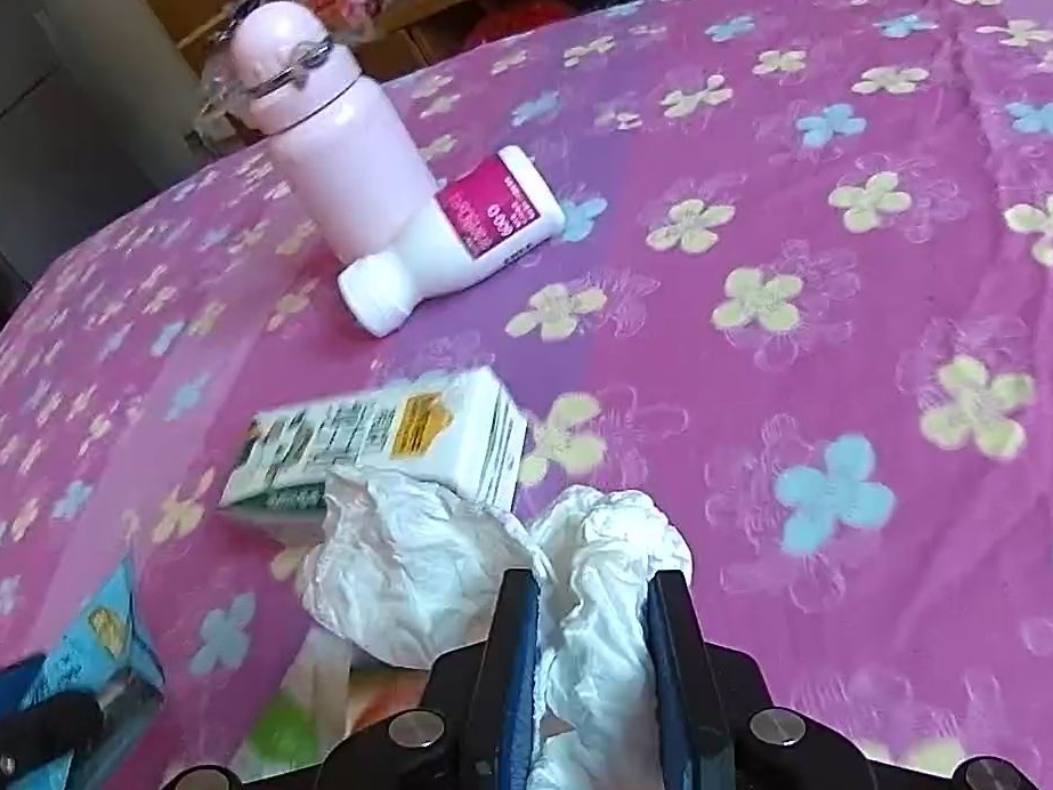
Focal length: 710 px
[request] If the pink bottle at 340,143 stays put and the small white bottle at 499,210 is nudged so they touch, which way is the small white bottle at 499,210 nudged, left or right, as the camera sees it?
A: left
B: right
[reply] A: left
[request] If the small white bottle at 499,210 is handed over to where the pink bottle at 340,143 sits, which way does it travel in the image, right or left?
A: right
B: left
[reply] B: left
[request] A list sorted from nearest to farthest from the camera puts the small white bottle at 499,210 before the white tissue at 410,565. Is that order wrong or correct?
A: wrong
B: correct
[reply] A: wrong
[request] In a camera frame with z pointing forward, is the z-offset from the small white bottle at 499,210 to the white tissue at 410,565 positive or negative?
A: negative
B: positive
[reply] A: negative
